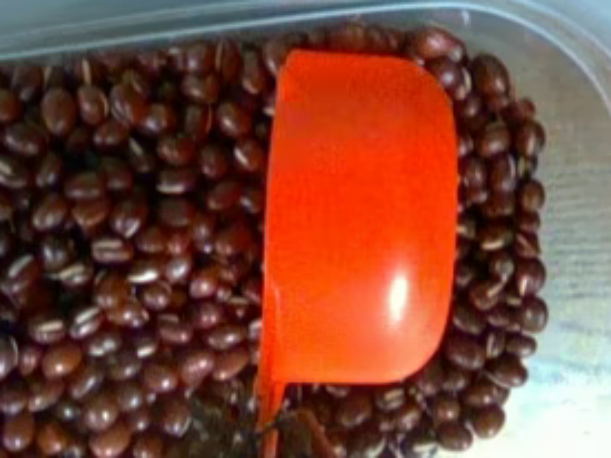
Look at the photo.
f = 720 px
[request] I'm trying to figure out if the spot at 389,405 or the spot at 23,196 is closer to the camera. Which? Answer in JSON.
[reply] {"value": "spot at 23,196"}
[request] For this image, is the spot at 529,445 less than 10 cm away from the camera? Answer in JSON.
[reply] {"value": false}
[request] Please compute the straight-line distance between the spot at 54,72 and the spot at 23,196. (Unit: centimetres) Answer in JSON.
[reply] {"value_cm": 2.2}
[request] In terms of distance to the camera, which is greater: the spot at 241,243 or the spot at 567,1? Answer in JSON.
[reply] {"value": "spot at 241,243"}
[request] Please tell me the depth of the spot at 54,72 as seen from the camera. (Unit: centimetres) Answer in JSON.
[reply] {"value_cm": 11.8}
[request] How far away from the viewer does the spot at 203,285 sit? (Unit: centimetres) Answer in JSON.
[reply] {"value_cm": 12.4}
